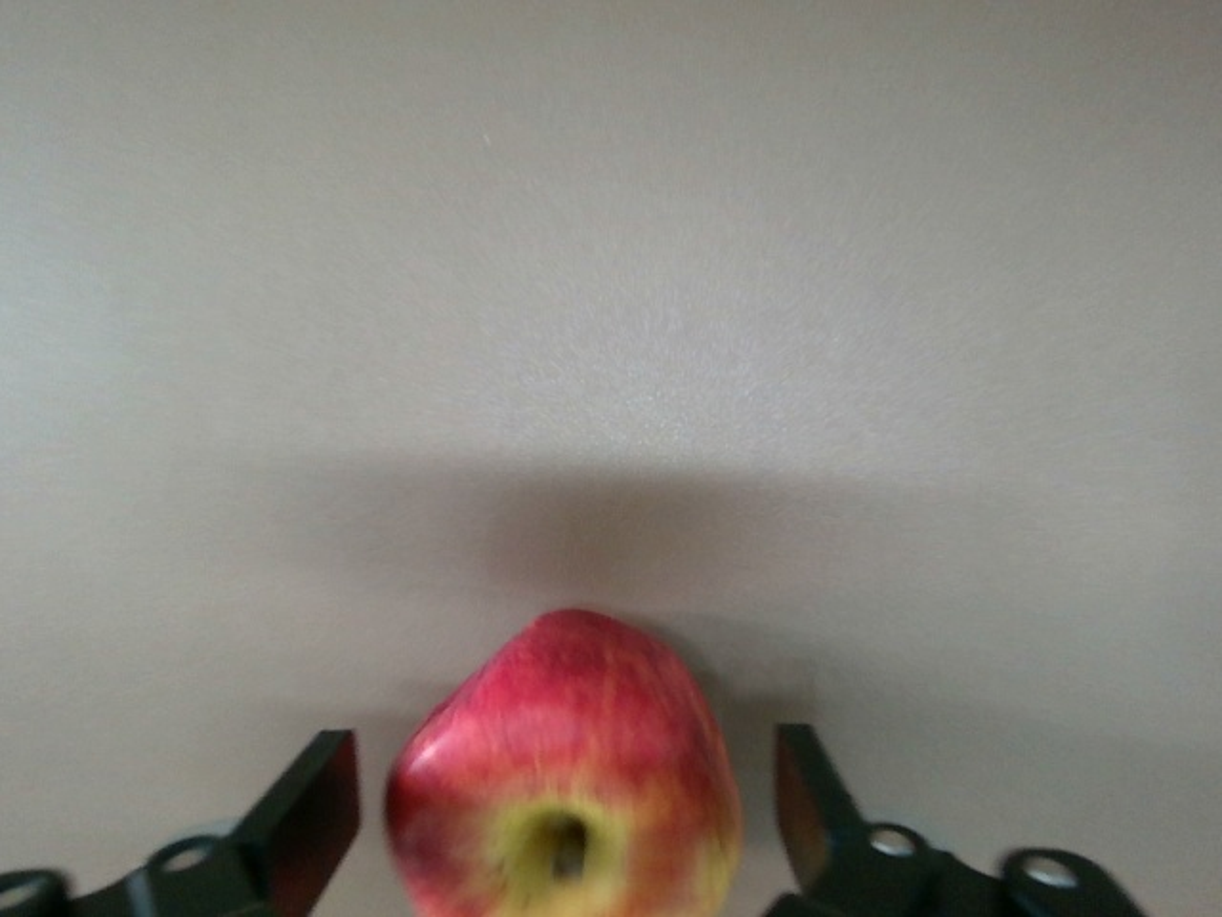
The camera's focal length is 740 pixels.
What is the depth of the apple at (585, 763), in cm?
13.1
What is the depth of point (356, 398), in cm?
18.5
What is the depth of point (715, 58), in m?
0.180
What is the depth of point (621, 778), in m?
0.119
